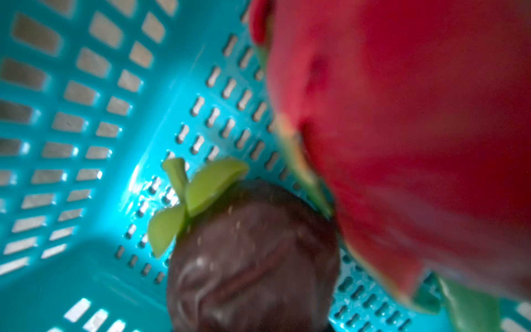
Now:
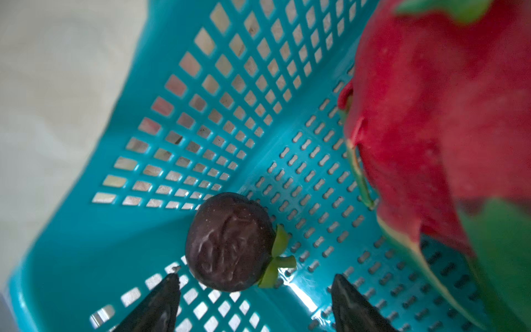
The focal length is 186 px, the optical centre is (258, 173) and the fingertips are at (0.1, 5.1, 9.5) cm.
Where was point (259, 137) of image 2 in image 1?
[126, 115]
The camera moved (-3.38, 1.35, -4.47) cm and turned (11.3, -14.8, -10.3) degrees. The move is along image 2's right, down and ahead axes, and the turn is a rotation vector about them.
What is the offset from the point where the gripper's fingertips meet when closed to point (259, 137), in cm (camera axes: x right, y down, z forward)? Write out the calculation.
Same point in image 1: (126, 115)
Lens distortion: small
With the camera's turn undone = (126, 115) rotated by (-11.3, 14.8, 10.3) degrees = (199, 143)
Parallax in x = 199 - 259 = -60 px
Pixels from centre = 199 - 258 = -59 px
Depth = (focal length × move right - pixels from centre × move ahead) / parallax = (186 × (-3.38) - (-59) × (-4.47)) / (-60) = (-628.68 - 263.73) / (-60) = -892.41 / (-60) = 14.9 cm
Right of the camera ≈ 0.0 cm
Down from the camera ≈ -2.7 cm
From the fingertips = (right, down, depth) - fingertips = (0.0, -2.7, 14.9) - (0.1, 5.1, 9.5) = (-0.1, -7.8, 5.4) cm
If I closed now, would that point be between the fingertips? no
